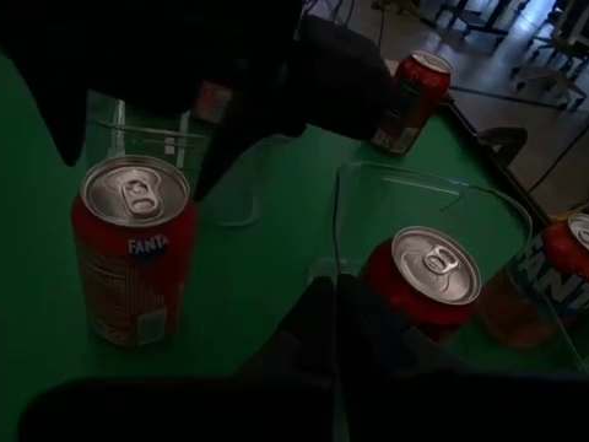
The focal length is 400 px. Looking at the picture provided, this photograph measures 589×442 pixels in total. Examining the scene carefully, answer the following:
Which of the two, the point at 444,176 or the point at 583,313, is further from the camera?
the point at 444,176

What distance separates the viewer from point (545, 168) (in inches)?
109.59

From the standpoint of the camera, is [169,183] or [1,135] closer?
[169,183]

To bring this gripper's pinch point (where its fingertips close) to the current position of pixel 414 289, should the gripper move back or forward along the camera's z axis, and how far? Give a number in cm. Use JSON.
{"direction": "forward", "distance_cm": 9.9}

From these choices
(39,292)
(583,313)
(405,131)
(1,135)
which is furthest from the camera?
(405,131)

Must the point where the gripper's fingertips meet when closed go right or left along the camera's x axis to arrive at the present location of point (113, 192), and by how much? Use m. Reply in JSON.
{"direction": "left", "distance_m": 0.102}

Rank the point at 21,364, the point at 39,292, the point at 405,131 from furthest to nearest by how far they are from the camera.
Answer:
the point at 405,131 > the point at 39,292 > the point at 21,364

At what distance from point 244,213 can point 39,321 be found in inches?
7.66

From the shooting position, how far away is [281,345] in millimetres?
67

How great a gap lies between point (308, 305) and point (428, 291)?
0.142 meters

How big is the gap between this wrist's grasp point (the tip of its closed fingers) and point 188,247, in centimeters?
13.4

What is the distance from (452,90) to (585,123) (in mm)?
1341

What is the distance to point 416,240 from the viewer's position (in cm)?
23.6

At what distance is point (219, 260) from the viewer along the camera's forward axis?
0.348m

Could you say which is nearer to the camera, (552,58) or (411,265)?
(411,265)

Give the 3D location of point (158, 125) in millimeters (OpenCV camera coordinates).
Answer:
(-152, -106, 445)

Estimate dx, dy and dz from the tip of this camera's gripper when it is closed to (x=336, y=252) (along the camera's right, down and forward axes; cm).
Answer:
(3.3, 1.1, 27.7)

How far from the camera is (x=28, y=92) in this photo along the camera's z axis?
427mm

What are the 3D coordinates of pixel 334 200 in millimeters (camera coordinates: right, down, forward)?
(44, -22, 447)

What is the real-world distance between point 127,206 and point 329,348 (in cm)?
16.6

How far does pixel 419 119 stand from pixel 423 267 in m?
0.333

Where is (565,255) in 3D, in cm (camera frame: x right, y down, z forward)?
(20.1, 2.6, 30.0)

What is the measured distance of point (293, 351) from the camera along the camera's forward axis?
6.4 cm

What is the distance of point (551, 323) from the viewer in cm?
33.1

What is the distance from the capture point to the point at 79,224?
0.198 meters

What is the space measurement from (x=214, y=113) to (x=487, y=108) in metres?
3.339

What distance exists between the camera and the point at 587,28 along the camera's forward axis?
11.845 feet
